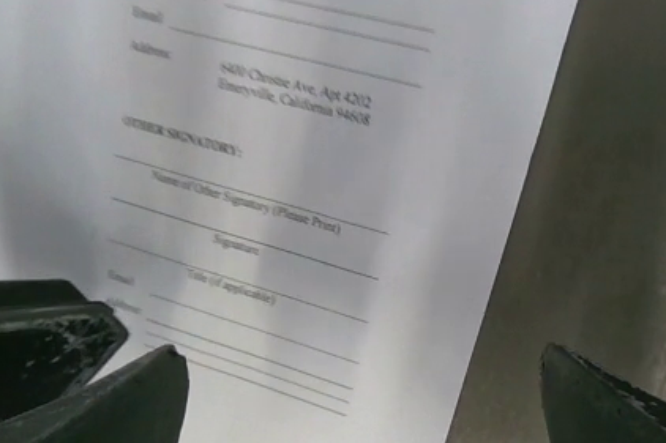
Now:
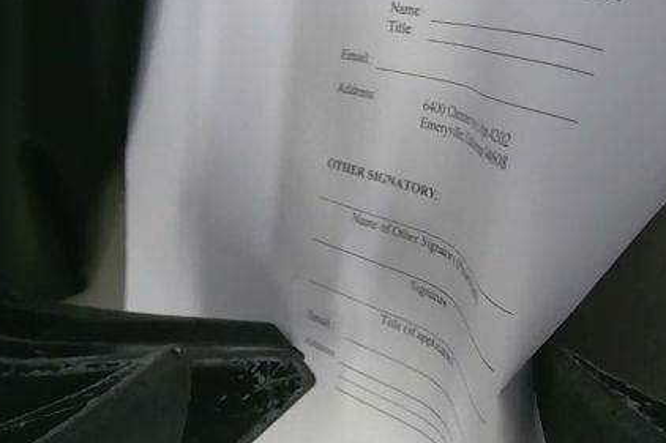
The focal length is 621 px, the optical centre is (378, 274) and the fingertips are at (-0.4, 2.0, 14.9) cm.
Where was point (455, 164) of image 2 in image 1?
[262, 123]
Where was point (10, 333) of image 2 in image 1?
out of view
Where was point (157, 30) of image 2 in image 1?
out of view
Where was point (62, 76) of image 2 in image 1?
out of view
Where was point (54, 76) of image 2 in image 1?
out of view
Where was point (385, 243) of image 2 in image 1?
[192, 201]
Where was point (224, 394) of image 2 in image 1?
[31, 359]
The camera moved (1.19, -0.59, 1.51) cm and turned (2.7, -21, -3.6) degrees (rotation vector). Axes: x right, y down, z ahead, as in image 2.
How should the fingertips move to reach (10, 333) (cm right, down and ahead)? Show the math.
Match in image 1: out of view, so can't triangulate
Depth by eye ~ 16.9 cm
Right of the camera ~ -10.2 cm
Down from the camera ~ 1.6 cm
Offset = (right, down, depth) - fingertips = (-10.2, 1.6, 16.9) - (-0.4, 2.0, 14.9) = (-9.8, -0.4, 2.0) cm
Between the fingers? no
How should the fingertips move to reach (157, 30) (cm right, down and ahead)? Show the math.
Match in image 1: out of view, so can't triangulate
Depth by eye ~ 21.0 cm
Right of the camera ~ -7.6 cm
Down from the camera ~ -8.4 cm
Offset = (right, down, depth) - fingertips = (-7.6, -8.4, 21.0) - (-0.4, 2.0, 14.9) = (-7.2, -10.4, 6.1) cm
Between the fingers? no
